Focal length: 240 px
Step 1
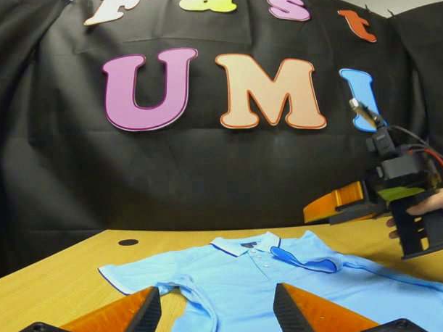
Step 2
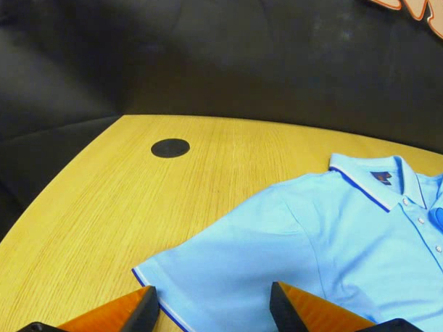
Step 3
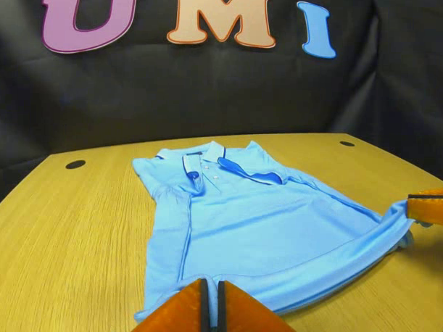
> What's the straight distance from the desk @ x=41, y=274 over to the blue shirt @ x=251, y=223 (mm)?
276
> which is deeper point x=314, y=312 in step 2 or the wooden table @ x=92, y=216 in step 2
wooden table @ x=92, y=216 in step 2
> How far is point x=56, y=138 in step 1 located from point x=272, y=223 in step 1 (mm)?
778
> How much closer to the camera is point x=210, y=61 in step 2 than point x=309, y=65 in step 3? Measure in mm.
361
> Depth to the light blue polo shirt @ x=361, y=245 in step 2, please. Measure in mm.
169
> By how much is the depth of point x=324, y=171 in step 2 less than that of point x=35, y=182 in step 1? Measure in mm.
316
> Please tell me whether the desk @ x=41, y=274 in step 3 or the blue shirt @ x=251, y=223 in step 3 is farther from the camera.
blue shirt
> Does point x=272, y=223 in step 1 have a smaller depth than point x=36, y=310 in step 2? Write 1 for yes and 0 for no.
0
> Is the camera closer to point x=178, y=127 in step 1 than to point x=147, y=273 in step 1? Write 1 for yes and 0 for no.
0
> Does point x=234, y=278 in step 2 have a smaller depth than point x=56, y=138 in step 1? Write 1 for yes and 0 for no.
1
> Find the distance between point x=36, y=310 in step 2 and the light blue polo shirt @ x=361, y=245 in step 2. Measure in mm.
269
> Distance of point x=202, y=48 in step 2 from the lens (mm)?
331
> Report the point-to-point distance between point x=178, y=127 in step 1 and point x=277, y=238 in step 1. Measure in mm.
445
